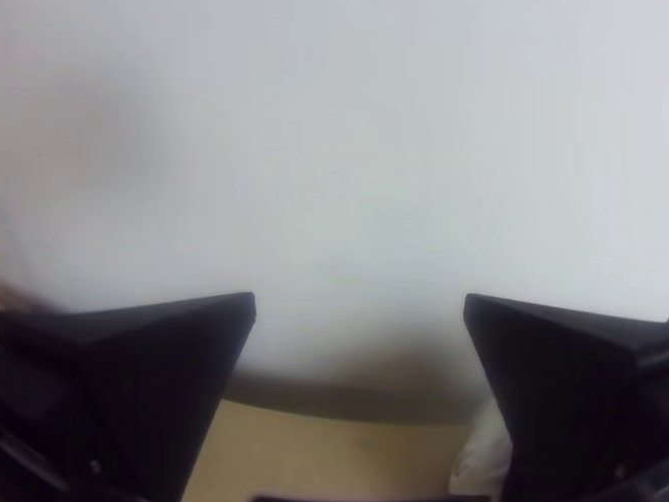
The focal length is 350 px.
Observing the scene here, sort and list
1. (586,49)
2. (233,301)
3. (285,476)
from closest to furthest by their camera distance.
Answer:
(233,301), (586,49), (285,476)

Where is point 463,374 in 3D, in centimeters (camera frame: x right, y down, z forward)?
(22.4, 22.6, 56.5)

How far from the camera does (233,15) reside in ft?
1.066

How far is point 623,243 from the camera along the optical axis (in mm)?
399

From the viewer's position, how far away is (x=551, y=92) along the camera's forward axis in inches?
12.64

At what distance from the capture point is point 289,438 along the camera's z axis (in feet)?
1.435

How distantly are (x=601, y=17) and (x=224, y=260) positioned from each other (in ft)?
2.020

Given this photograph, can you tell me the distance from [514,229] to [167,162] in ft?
1.569

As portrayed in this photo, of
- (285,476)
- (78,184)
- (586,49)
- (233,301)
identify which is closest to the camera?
(233,301)

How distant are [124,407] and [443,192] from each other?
1.334 feet

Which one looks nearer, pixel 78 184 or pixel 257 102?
pixel 257 102

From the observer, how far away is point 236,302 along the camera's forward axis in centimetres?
9.7

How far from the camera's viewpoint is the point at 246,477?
0.378m

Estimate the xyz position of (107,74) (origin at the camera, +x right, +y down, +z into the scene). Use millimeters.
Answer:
(-332, -237, 373)

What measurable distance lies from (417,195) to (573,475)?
0.386m

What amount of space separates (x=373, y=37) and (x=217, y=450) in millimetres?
556

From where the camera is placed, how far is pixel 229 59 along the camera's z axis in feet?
1.159

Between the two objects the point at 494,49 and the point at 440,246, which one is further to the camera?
the point at 440,246

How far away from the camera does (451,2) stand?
290 millimetres

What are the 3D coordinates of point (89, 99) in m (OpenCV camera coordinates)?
(-0.379, -0.212, 0.394)

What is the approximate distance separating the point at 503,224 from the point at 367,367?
327 millimetres

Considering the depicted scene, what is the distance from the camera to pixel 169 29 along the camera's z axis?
13.26 inches

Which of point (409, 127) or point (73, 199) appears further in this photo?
point (73, 199)
